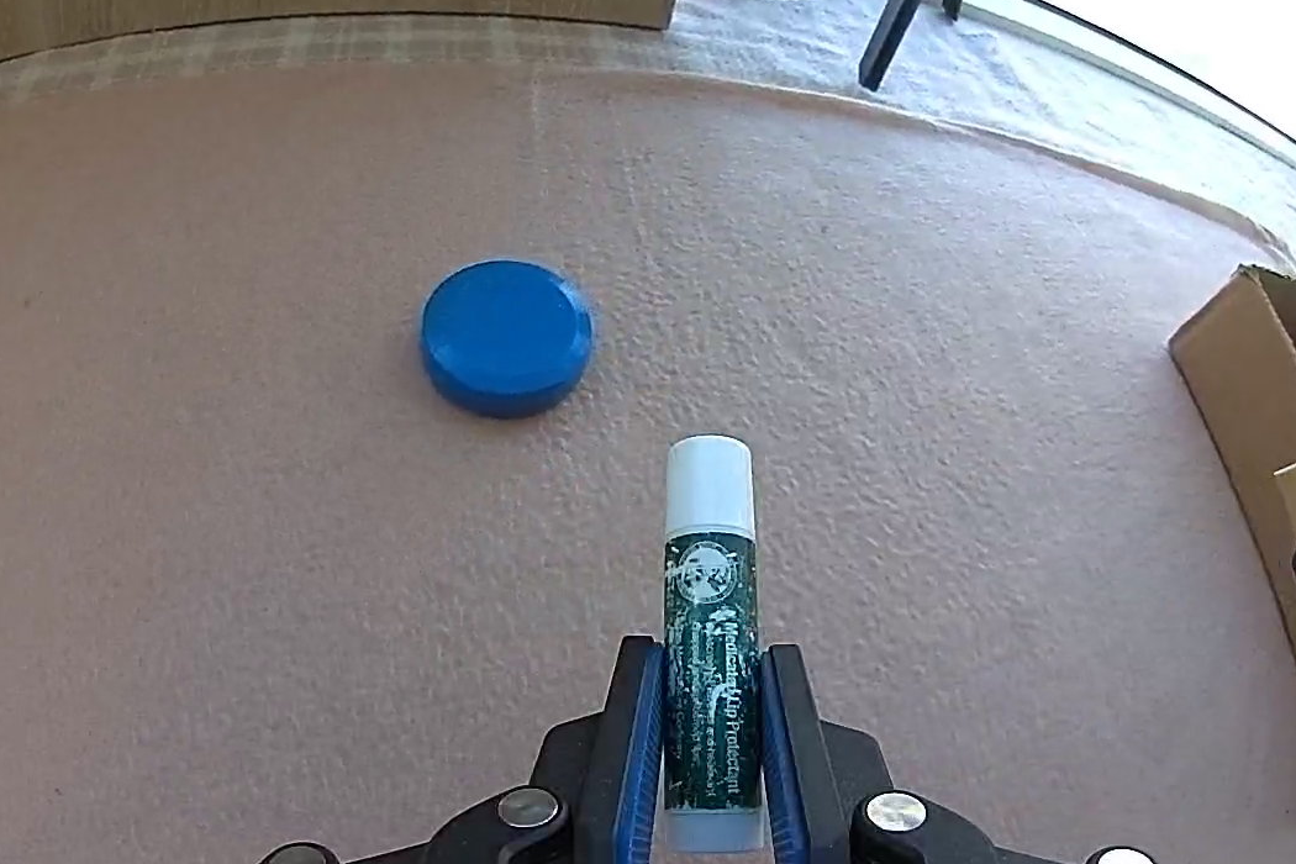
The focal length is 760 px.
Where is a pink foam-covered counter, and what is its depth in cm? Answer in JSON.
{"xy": [152, 609], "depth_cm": 14.8}
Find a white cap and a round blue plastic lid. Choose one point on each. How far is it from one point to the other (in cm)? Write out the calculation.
White cap: at (711, 489), depth ≈ 13.0 cm
Round blue plastic lid: at (506, 349), depth ≈ 20.0 cm
Offset across the image ≈ 6.6 cm
Depth offset = 20.0 - 13.0 = 7.0 cm
Distance = √(offset across the image² + depth offset²) = √(6.6² + 7.0²) = 9.6 cm
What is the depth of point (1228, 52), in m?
0.565
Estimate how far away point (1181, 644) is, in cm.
24.1
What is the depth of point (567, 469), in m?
0.202
